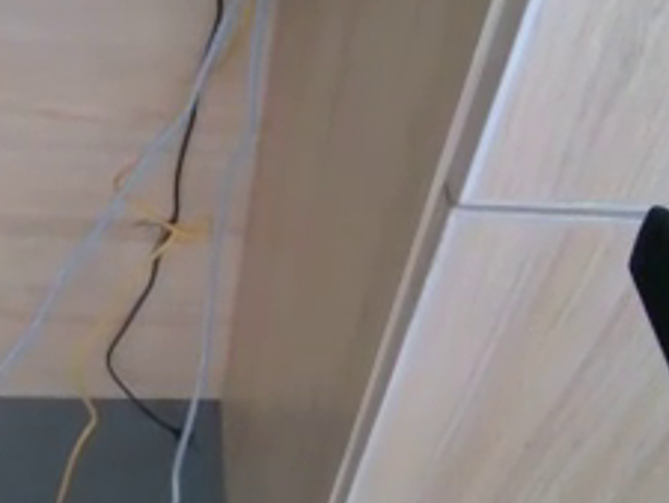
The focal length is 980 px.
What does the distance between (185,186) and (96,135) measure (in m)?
0.114

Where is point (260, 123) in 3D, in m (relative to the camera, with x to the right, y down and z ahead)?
(-0.073, -0.123, 0.979)

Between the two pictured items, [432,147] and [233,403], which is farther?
[233,403]

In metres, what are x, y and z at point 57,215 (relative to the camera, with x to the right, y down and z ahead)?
(-0.307, -0.038, 1.082)

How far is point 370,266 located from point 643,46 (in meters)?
0.188

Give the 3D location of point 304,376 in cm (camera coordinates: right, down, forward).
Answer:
(-2.1, 9.0, 70.2)

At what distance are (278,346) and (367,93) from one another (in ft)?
1.083

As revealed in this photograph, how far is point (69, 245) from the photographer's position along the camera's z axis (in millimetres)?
1113

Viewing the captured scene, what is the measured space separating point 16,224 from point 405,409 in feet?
2.274

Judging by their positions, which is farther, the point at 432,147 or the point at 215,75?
the point at 215,75

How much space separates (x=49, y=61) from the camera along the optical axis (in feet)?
3.087

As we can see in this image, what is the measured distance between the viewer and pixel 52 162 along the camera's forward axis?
1026mm

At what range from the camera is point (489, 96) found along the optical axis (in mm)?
382

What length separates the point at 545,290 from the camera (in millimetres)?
467

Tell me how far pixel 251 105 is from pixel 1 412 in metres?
0.575

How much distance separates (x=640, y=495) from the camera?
0.612m

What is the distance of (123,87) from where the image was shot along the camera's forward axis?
3.189 feet

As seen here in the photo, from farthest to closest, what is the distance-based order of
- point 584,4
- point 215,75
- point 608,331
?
1. point 215,75
2. point 608,331
3. point 584,4

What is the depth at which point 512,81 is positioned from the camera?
0.378 metres

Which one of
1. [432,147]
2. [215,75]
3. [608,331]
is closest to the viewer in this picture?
[432,147]

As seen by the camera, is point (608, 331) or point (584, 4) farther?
point (608, 331)

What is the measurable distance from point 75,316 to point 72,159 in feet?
0.820

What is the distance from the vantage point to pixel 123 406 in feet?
4.257
